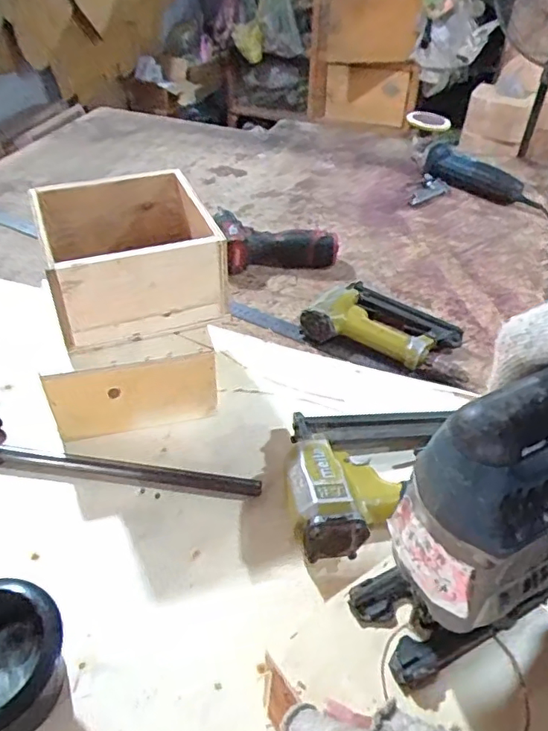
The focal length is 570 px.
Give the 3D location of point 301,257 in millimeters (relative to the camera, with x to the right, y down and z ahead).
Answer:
(43, -167, 880)

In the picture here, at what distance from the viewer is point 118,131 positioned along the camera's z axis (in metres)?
1.286

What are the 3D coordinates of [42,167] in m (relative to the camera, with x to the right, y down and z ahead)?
(-0.460, -0.395, 1.125)

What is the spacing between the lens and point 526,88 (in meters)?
2.227

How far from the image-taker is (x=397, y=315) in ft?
2.555

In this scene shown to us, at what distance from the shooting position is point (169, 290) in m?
0.541

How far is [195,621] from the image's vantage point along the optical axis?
452mm

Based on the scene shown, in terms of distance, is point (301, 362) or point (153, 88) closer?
point (301, 362)

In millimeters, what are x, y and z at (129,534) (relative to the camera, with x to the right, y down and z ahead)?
(-128, 151, 504)

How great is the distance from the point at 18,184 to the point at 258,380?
2.421 feet

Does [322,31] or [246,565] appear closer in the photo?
[246,565]

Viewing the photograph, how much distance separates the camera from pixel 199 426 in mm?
608

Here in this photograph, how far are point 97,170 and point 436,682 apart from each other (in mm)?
1108

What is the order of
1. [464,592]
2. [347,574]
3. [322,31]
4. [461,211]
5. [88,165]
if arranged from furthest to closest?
[322,31] > [88,165] > [461,211] > [347,574] > [464,592]

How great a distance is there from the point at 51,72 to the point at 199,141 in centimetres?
129.9

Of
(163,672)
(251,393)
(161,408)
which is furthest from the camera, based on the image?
(251,393)

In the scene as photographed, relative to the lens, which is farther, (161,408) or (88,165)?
(88,165)

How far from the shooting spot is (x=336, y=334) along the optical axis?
2.459 ft

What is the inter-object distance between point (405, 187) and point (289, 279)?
0.390 metres

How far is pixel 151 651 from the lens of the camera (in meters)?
0.431

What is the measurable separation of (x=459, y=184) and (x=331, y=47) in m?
1.589

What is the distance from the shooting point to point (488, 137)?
2.350m

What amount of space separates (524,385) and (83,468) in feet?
1.424
